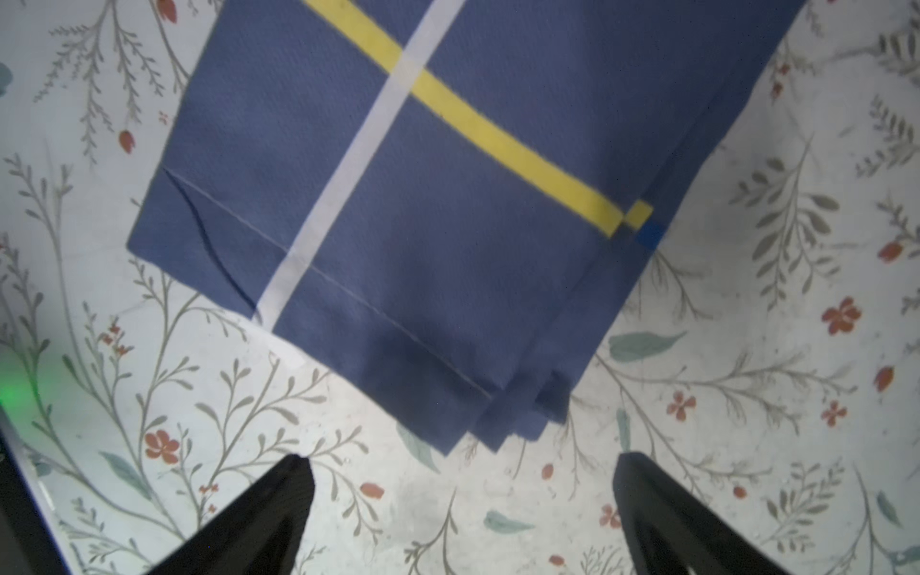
With 39 millimeters more along my pointing direction, would I still be short of the folded pillowcase at [423, 224]? -> Yes
Which horizontal and vertical shift centers the end effector on the folded pillowcase at [423, 224]? Report lengths in mm. Digits only. Positive means left and down. -> [13, -55]
